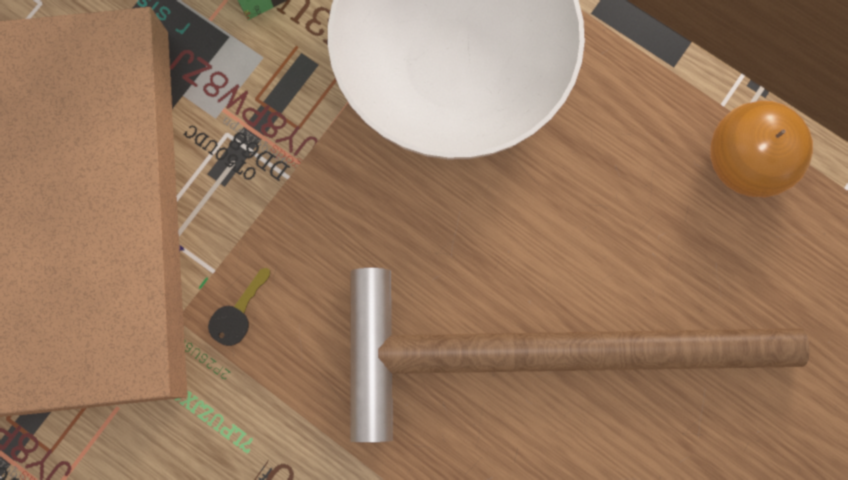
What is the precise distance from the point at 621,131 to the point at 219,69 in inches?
11.24

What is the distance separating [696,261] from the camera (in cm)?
61.9

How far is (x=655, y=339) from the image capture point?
58.5 cm

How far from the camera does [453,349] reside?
1.912 ft

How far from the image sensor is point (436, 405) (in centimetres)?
60.1

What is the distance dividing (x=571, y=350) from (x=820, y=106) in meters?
0.815

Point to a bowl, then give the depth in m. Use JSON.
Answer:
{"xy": [456, 69], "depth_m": 0.640}

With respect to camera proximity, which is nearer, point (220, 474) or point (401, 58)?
point (220, 474)

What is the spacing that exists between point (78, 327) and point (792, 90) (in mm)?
1007

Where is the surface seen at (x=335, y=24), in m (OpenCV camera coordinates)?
(-0.058, -0.141, 0.597)

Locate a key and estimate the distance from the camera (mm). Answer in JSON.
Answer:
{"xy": [235, 315], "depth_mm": 609}

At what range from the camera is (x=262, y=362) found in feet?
1.991

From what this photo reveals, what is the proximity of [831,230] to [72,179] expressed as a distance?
0.505 m

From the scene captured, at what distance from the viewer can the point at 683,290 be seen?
61.5 centimetres

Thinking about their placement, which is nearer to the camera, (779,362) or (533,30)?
(779,362)

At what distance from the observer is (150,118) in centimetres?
59.3

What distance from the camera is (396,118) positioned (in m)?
0.621

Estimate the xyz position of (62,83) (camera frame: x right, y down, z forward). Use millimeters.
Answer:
(-236, -102, 598)
